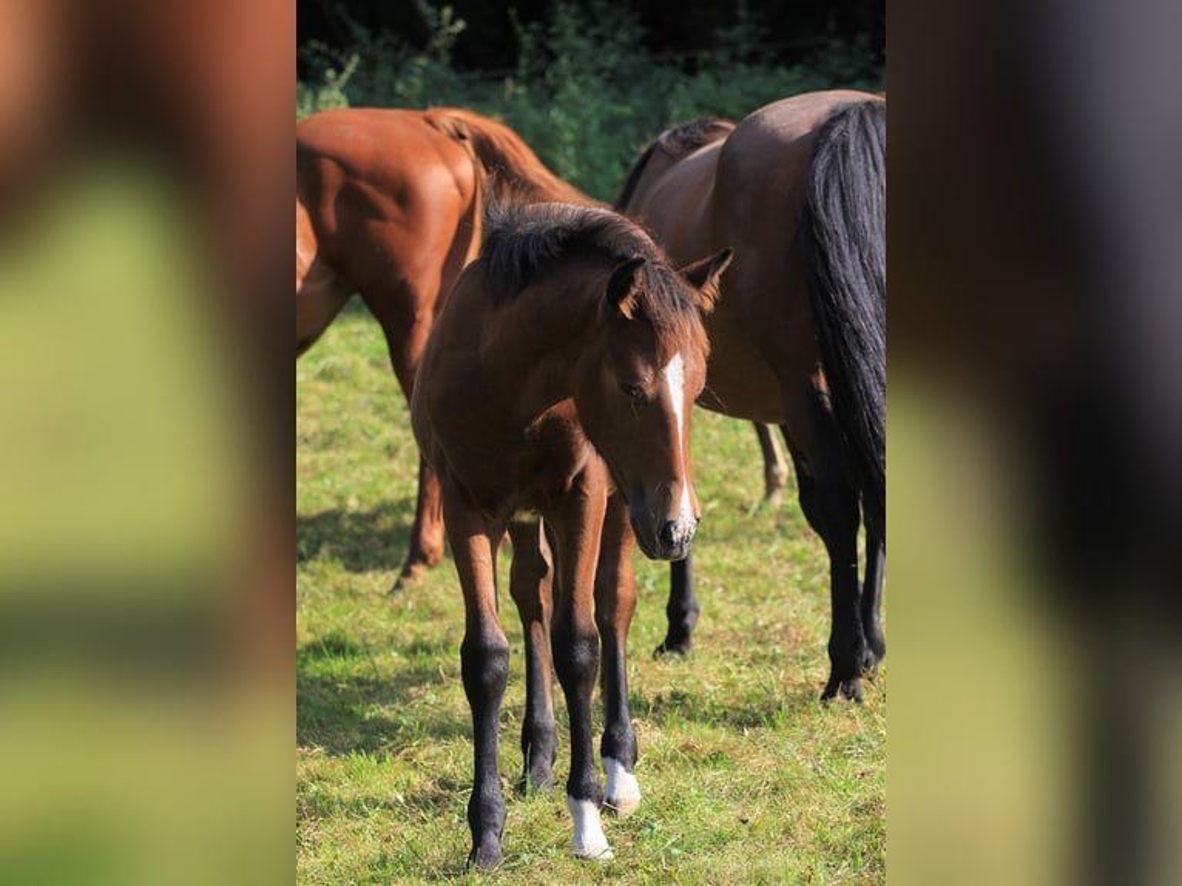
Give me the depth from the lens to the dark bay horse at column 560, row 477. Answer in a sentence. In this image, the depth of the dark bay horse at column 560, row 477 is roughly 380 centimeters.
